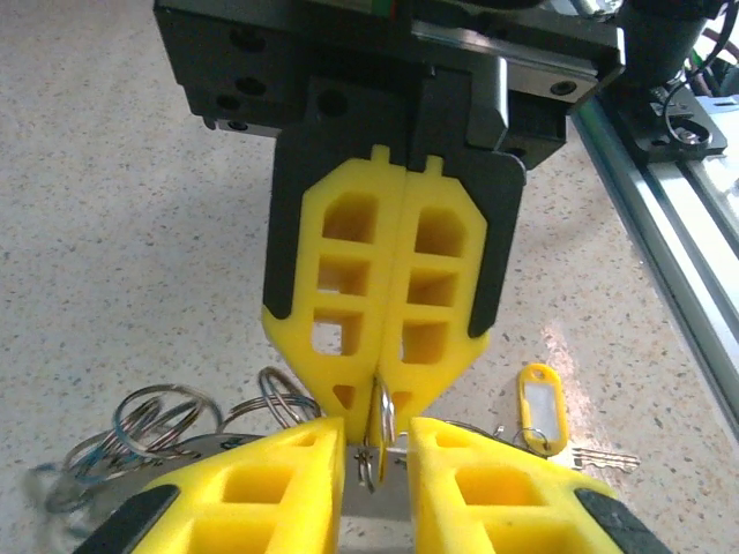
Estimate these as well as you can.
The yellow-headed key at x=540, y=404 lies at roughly 233 millimetres from the camera.
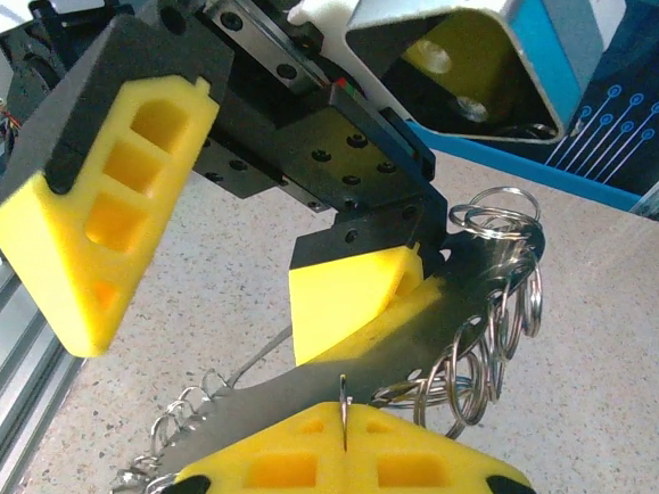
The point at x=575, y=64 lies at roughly 89 millimetres from the camera.
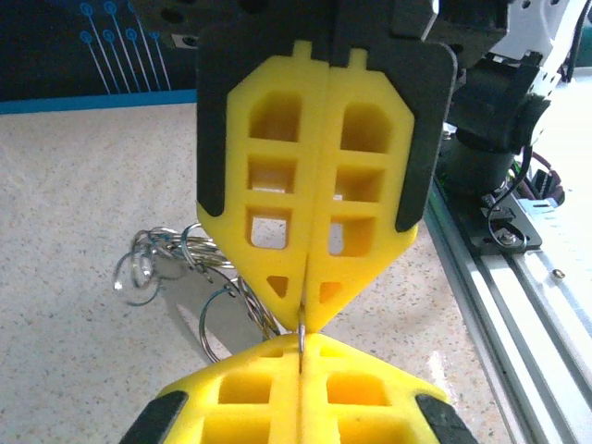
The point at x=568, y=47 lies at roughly 290 millimetres from the camera.
